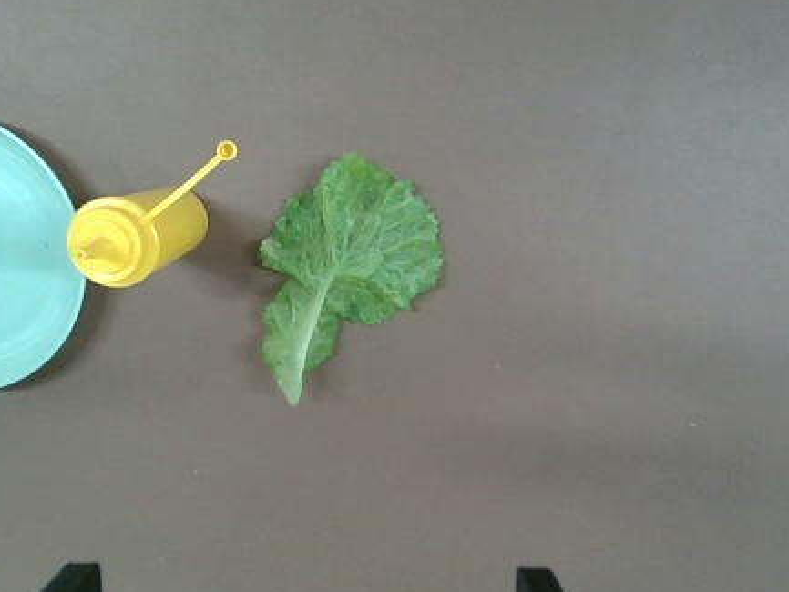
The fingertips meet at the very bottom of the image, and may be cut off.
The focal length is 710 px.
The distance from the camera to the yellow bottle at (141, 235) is 36 centimeters.
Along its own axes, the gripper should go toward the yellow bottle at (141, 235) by 10 centimeters to the left and 8 centimeters up.
